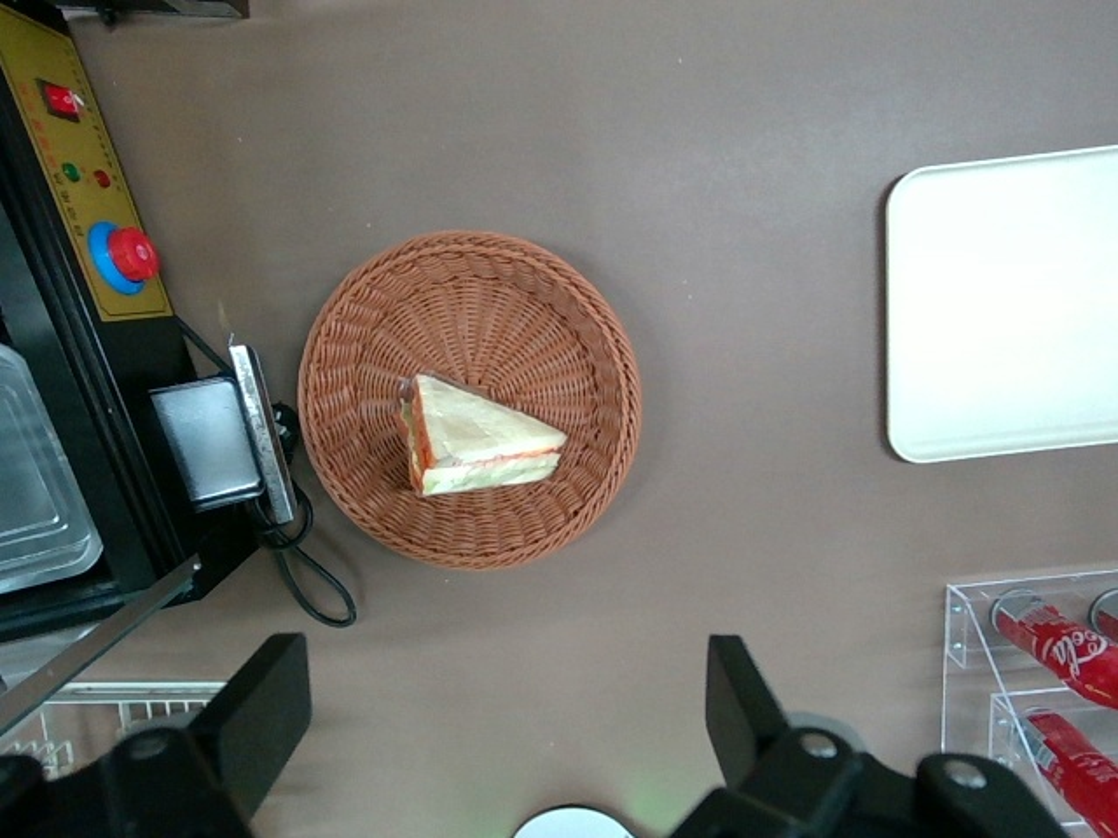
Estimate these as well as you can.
> Range to the basket located at x=524, y=315 in m? Roughly is fine.
~0.60 metres
> I'm curious how long the sandwich located at x=477, y=440 is. Measure in m. Roughly is fine.
~0.12 metres
> Planning a pinch grasp on the basket located at x=524, y=315: how wide is it in m? Roughly is fine.
~0.29 metres
